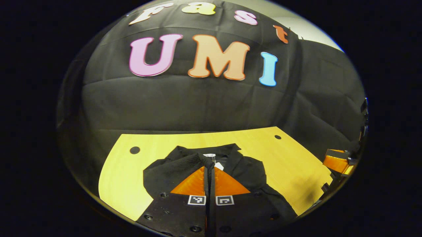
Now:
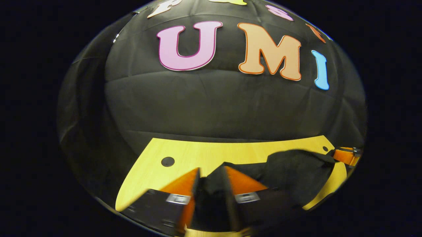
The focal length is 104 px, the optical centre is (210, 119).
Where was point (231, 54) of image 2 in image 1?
[185, 61]
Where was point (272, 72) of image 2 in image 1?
[216, 75]
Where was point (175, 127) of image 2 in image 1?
[140, 123]
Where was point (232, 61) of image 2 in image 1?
[185, 68]
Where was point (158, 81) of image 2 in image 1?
[127, 84]
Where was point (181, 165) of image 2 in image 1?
[146, 152]
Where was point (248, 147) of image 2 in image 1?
[200, 136]
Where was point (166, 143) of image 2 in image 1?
[133, 137]
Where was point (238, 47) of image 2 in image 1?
[192, 56]
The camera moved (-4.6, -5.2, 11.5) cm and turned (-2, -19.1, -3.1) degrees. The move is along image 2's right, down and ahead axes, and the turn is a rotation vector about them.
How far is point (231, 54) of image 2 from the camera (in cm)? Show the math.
Same point in image 1: (185, 61)
Lens distortion: too large to triangulate
Depth by eye: about 32.1 cm
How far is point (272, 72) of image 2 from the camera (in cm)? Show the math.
Same point in image 1: (216, 75)
Lens distortion: too large to triangulate
Depth by eye: about 33.5 cm
